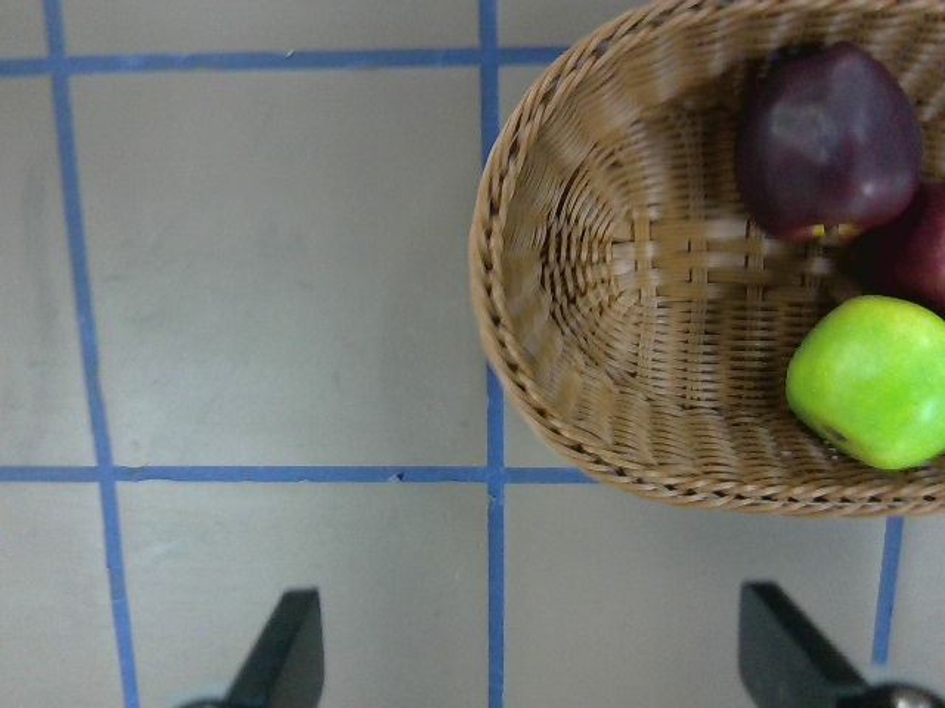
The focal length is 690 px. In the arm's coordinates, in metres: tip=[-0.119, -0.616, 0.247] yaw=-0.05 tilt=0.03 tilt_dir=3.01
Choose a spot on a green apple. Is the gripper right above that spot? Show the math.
Green apple: at (867, 369)
Spot straight below the gripper: (508, 407)
Offset right in the image ≈ 0.168 m
Offset up in the image ≈ 0.028 m
Image right, in the arm's axes = (cos(yaw), sin(yaw)) = (cos(-0.05), sin(-0.05)) = (0.999, -0.050)
Image up, in the arm's axes = (-sin(yaw), cos(yaw)) = (0.050, 0.999)
Move = offset right × image right + offset up × image up = 0.168 × (0.999, -0.050) + 0.028 × (0.050, 0.999) = (0.169, 0.020) m
Target = tip + move = (-0.119, -0.616) + (0.169, 0.020) = (0.050, -0.596) m
Length of the move = √(0.169² + 0.020²) = 0.170 m
Lined up (within 0.02 m)? 0.170 ≥ 0.02, so no
